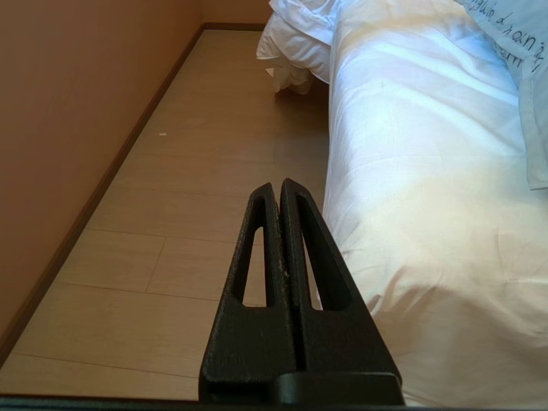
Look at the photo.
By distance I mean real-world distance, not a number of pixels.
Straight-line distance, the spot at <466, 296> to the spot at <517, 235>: 8.0 cm.
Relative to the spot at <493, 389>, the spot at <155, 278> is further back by 56.4 cm.
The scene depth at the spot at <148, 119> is 157.6 cm.
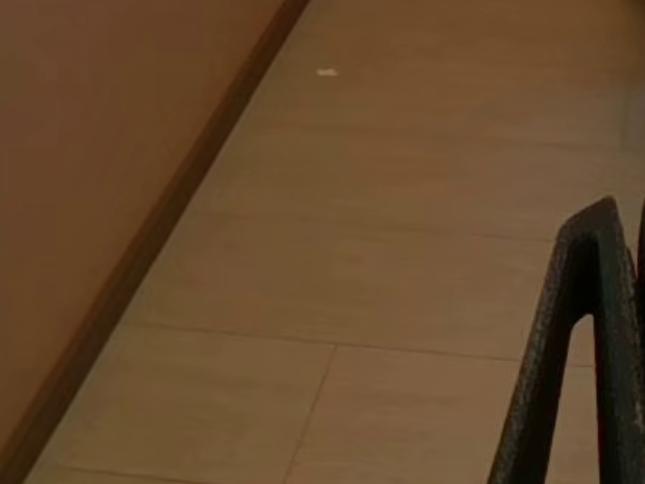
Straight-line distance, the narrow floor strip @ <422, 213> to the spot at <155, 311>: 35.1 cm.
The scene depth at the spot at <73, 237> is 116.3 cm.
